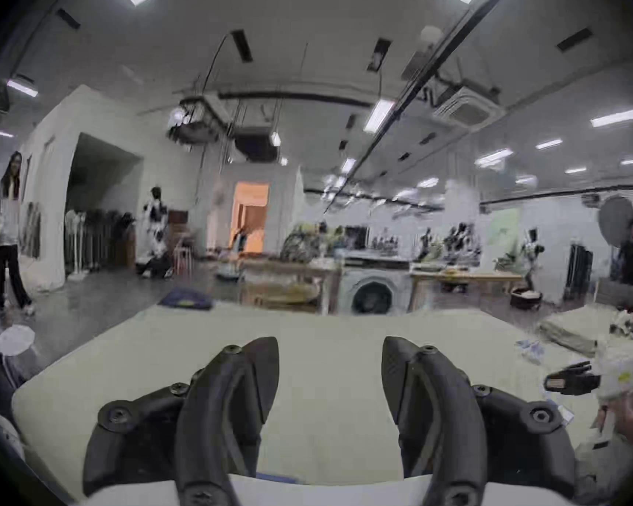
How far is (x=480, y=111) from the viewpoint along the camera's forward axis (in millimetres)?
2155

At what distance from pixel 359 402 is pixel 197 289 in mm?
3152

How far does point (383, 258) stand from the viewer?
1.64 metres

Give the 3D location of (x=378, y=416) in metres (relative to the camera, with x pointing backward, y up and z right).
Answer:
(-0.412, -0.417, 0.151)

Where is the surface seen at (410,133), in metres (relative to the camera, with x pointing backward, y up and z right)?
(-6.760, 4.665, 3.604)

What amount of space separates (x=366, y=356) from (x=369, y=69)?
236.56 inches

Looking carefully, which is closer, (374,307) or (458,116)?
(374,307)

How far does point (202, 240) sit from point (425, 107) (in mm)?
7931

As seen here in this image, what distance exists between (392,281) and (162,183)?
5461 mm

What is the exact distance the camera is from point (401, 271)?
165.0cm

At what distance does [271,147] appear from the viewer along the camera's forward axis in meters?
5.35

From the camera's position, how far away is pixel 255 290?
185.6 cm

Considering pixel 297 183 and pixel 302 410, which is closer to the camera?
pixel 302 410

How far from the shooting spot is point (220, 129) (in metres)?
5.18

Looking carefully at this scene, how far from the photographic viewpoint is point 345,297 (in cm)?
166.0

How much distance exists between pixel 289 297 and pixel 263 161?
574.6 cm

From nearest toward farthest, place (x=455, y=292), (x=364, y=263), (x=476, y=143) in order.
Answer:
(x=364, y=263)
(x=455, y=292)
(x=476, y=143)

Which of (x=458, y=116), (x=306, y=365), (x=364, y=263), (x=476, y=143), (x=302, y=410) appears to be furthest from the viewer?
(x=476, y=143)

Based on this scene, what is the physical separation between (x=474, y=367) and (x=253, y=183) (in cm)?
682.2

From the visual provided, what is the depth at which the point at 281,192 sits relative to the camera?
6338 mm

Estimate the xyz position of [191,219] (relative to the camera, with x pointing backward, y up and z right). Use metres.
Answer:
(-5.475, 0.959, -3.698)

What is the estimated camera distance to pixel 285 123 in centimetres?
715.2

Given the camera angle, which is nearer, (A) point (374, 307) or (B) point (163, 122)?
(A) point (374, 307)
